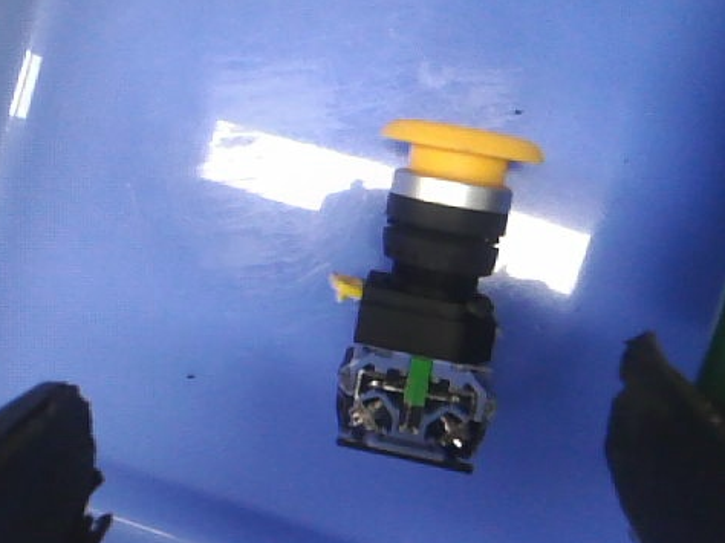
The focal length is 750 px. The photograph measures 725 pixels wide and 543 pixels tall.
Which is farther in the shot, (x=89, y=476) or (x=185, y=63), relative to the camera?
(x=185, y=63)

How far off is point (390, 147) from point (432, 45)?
1.13 inches

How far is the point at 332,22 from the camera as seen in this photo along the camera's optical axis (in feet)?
0.648

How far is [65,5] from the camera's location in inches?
7.86

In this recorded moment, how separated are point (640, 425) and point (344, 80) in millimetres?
128

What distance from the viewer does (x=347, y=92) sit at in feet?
0.650

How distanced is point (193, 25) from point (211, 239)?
0.057m

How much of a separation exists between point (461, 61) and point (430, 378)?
0.083 m

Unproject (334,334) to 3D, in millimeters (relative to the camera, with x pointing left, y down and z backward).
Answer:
(8, 17, -202)

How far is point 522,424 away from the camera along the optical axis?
7.93 inches

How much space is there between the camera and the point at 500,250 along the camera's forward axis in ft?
0.651

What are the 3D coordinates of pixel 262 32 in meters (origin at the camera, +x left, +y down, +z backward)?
(0.027, -0.064, -0.198)

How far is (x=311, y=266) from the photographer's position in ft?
0.660

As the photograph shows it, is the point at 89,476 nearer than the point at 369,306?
Yes

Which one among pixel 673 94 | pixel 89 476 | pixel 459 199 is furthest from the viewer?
pixel 673 94

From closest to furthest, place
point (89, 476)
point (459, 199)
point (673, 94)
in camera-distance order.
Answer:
1. point (89, 476)
2. point (459, 199)
3. point (673, 94)

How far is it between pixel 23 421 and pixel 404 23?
0.146 metres

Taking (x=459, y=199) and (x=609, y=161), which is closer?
(x=459, y=199)

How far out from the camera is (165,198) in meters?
0.202

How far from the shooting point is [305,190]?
0.200 m

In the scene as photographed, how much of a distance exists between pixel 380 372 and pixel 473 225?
0.132 ft

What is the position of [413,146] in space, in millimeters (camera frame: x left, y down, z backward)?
(-12, -29, -174)

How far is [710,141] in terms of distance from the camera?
191 millimetres
